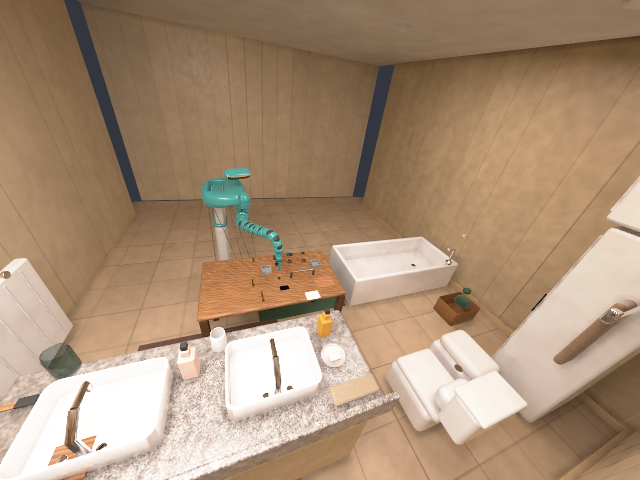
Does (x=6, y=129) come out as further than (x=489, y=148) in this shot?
No

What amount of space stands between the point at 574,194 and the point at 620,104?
777 mm

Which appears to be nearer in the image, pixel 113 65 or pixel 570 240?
pixel 570 240

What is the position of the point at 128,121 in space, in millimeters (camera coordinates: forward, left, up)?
(4078, 3411, 2110)

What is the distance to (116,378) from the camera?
1.160 m

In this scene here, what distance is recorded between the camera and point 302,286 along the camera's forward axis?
2.088 m

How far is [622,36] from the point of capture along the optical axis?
75.01 inches

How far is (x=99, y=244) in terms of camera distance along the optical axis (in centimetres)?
308.7

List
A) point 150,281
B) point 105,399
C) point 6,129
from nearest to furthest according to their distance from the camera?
point 105,399, point 6,129, point 150,281

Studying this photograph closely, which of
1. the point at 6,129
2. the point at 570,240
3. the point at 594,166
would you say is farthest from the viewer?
the point at 570,240

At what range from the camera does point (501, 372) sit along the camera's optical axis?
7.377 ft

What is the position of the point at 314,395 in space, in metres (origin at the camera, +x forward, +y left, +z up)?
(1.247, 0.030, -0.847)

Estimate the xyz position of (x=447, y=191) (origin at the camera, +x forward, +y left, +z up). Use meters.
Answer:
(3.603, -2.006, 0.763)

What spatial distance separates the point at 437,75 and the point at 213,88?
152.43 inches

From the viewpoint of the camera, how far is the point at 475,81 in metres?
3.068

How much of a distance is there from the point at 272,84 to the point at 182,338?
462.5cm

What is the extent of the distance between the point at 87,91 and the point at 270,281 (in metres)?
3.775

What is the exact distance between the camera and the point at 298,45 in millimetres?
4043

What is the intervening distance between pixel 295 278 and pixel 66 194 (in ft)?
9.064

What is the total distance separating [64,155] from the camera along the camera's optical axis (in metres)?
2.575

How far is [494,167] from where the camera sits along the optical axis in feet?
9.636

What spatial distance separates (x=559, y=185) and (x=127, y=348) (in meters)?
4.638
